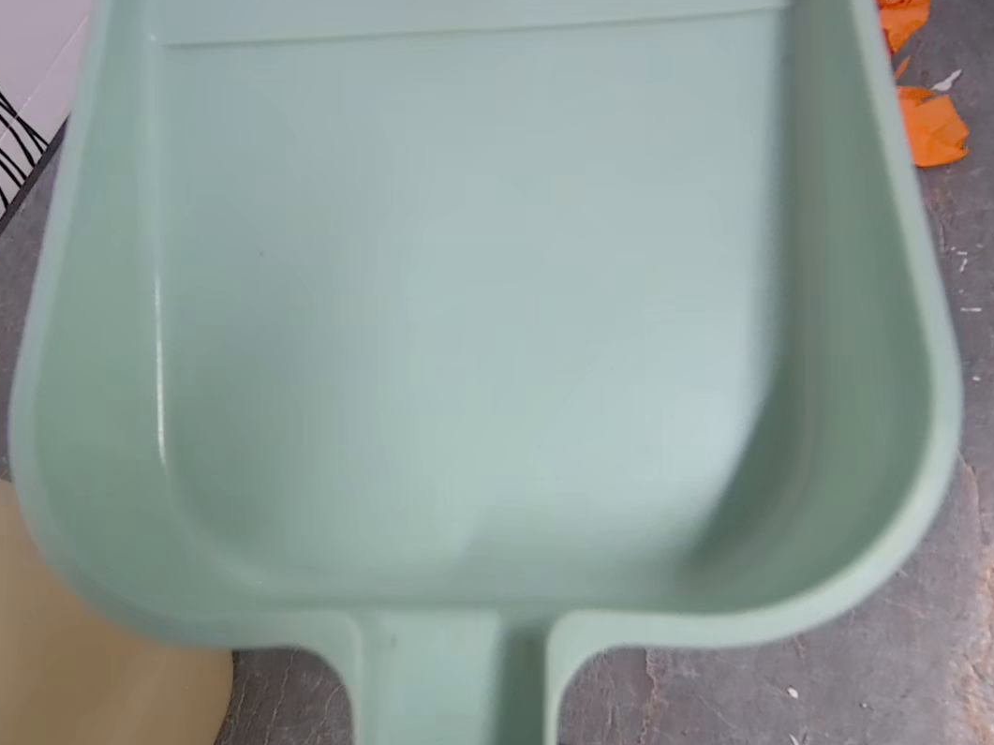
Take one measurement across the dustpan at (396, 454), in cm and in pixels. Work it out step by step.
Actual size ≈ 13.2 cm
Opposite edges: (15, 485), (962, 409)
Size in pixels = sqrt((962 - 15)^2 + (485 - 409)^2) = 950 px
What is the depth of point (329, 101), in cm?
12.9
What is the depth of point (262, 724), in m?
0.29
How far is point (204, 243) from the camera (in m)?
0.13
